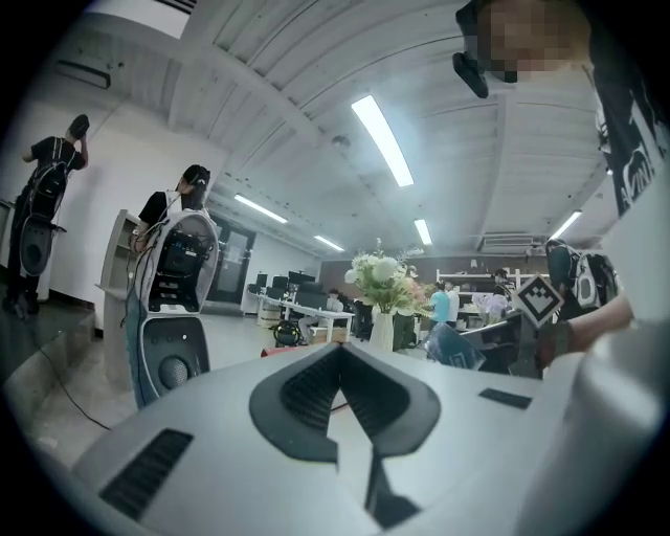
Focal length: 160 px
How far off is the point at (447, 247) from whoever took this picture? Roughly 4.18 m.
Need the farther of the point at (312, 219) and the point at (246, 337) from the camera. The point at (312, 219).
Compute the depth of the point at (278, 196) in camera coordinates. Roughly 3.13 m.
